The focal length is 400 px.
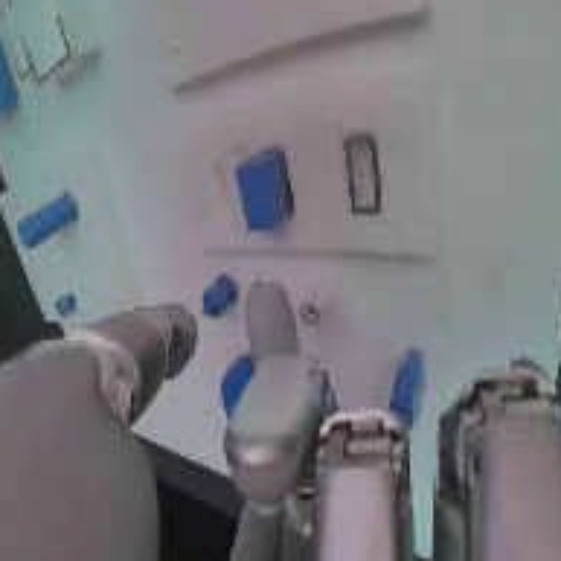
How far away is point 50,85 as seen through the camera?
214mm

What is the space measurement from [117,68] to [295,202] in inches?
4.30

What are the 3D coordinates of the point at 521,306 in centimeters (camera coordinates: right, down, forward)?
(9.4, 0.4, 14.1)

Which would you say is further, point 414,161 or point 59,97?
point 59,97

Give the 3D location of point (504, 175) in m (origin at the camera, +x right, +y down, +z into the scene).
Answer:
(0.078, -0.032, 0.128)

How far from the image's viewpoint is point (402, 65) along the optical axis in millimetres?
131

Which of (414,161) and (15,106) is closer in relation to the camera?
(414,161)

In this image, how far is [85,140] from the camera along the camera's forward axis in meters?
0.218

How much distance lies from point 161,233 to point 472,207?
0.159 metres

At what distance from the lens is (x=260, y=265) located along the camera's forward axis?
0.644 feet

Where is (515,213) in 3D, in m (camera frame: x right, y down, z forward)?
(0.084, -0.022, 0.131)

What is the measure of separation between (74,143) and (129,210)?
2.09 inches

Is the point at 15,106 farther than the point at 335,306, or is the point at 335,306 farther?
the point at 15,106

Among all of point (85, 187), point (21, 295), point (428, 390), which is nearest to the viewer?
point (428, 390)

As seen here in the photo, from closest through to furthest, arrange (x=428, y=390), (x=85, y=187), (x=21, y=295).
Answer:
(x=428, y=390), (x=85, y=187), (x=21, y=295)

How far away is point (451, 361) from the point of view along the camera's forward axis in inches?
6.55

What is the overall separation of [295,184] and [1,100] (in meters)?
0.208

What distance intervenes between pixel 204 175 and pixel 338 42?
0.080m

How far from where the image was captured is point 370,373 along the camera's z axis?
0.191 metres

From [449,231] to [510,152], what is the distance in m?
0.033

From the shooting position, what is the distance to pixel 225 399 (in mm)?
234

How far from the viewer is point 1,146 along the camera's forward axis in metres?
0.266

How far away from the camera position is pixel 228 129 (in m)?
0.170
